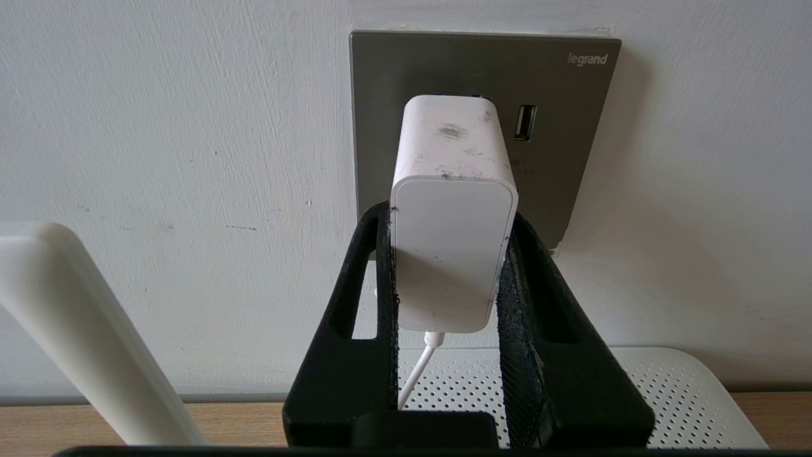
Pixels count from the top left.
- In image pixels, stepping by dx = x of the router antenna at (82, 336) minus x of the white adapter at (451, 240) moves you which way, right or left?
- Left
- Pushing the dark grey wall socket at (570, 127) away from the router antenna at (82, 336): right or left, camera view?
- Right
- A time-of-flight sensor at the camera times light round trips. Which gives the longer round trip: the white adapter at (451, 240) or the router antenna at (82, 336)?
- The white adapter
